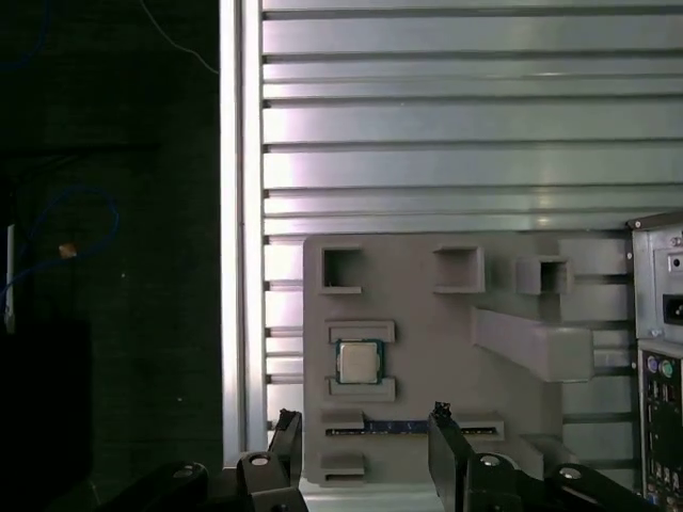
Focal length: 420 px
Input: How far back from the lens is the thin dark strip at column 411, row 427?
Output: The camera is 34.2 cm from the thin dark strip at column 411, row 427.
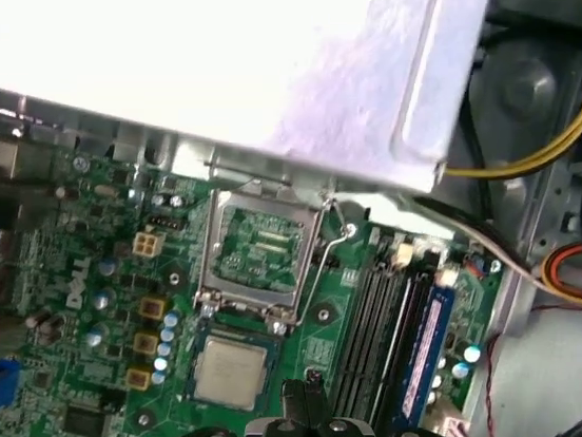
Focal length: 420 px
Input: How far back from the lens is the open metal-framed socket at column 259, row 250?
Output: The camera is 20.2 cm from the open metal-framed socket at column 259, row 250.
